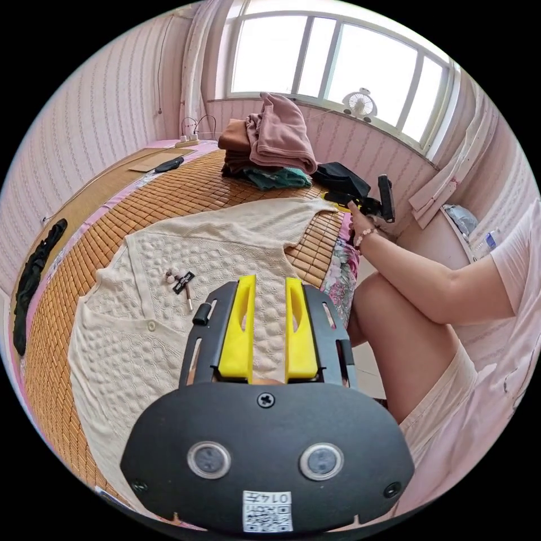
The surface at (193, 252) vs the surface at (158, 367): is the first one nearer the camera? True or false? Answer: false
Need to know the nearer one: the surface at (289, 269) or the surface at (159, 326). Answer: the surface at (159, 326)
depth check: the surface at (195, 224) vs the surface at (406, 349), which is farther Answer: the surface at (195, 224)
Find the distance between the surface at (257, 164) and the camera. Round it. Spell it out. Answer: twenty inches
